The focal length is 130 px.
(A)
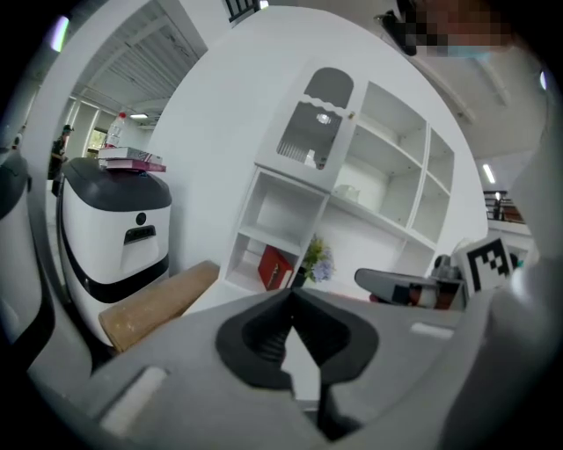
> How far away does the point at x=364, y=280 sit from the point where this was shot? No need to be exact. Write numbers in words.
Fourteen centimetres
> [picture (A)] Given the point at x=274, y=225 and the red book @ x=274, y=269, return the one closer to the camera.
The red book @ x=274, y=269
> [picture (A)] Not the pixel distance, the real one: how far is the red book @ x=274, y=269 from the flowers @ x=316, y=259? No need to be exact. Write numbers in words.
Twenty-one centimetres
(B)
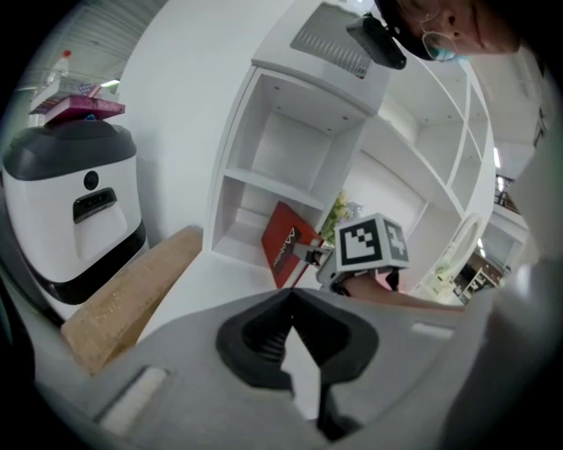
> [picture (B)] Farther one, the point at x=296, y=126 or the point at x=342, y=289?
The point at x=296, y=126
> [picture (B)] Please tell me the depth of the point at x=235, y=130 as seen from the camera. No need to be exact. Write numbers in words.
Twenty-four centimetres
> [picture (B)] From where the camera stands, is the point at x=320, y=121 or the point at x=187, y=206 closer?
The point at x=320, y=121
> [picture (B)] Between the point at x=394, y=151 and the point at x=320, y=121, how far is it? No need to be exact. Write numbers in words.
Twenty-six centimetres
